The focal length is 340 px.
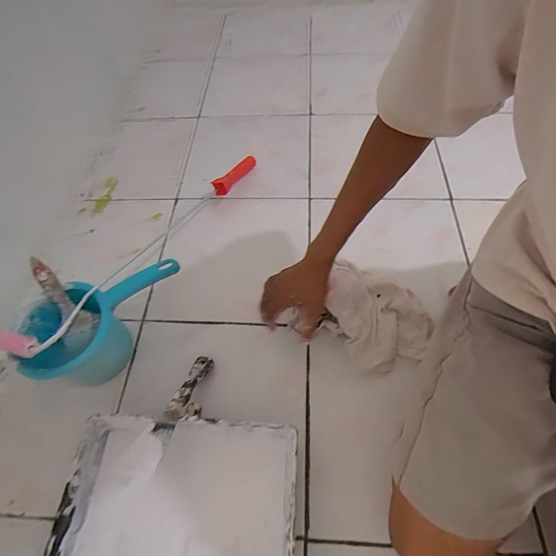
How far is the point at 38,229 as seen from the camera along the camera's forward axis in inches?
29.19

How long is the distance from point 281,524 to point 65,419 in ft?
1.221

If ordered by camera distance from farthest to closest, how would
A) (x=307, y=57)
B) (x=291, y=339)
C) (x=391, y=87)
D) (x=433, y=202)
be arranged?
(x=307, y=57) > (x=433, y=202) > (x=291, y=339) > (x=391, y=87)

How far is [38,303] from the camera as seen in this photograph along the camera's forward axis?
1.717 feet

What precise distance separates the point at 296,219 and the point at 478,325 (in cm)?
43.7

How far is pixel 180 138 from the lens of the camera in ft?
2.914

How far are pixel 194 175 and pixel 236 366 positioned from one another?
1.583ft

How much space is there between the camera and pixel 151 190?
2.629ft

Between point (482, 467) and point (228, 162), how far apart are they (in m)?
0.760

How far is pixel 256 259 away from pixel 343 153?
1.230 ft

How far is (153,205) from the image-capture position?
2.546 feet

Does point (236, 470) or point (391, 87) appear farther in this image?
point (236, 470)

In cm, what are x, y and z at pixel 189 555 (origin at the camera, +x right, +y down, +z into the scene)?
(-10.9, 34.3, 42.3)

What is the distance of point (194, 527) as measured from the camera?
43.8 cm

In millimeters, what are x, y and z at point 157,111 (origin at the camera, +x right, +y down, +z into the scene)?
(-342, -471, 970)

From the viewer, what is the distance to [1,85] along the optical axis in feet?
2.907

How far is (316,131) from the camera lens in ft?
2.884

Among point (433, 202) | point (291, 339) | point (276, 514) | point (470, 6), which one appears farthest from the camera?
point (433, 202)

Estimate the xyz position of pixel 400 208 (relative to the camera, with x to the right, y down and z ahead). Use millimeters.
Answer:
(263, -149, 737)

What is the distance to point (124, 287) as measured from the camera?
0.525 m

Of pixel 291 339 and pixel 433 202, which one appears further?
pixel 433 202

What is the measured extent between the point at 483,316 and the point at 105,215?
0.747 meters

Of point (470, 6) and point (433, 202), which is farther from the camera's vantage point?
point (433, 202)
